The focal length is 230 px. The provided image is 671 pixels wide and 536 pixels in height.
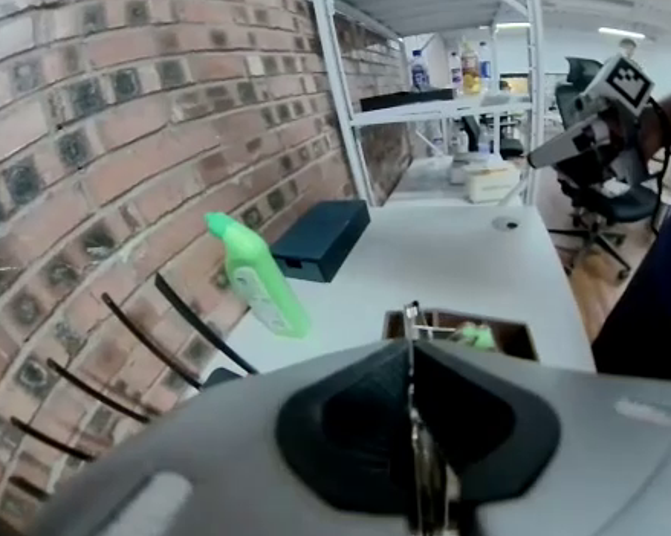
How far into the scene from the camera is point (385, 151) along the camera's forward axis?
3.432 ft

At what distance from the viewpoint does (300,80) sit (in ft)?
1.67

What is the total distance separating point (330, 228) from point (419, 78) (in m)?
0.73

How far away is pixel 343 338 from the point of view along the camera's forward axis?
1.223 ft

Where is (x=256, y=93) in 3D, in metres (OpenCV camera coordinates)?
(-0.194, -0.363, 0.421)

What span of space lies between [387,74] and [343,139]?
0.69 metres

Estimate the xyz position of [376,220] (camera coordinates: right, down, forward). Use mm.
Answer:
(110, -129, 612)

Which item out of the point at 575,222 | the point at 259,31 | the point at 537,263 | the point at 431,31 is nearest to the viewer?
the point at 537,263

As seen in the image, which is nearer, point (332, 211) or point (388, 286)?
point (388, 286)

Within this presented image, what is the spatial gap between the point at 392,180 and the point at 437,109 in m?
0.65

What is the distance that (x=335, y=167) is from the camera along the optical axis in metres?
0.71

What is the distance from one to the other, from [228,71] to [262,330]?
502 millimetres

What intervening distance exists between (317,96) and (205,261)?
0.54 m

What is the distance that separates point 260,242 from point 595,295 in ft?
5.10

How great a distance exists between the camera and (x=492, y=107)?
40.6 centimetres

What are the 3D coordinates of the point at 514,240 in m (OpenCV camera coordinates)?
(0.368, -0.047, 0.383)

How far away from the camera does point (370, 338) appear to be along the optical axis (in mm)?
354

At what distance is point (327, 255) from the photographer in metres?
0.46

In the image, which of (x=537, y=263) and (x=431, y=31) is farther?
(x=431, y=31)

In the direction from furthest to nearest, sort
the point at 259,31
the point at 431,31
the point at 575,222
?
1. the point at 575,222
2. the point at 431,31
3. the point at 259,31

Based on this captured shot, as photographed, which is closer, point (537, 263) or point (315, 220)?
point (537, 263)

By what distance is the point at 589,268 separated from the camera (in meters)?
0.87

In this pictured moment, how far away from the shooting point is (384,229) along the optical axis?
1.867 ft
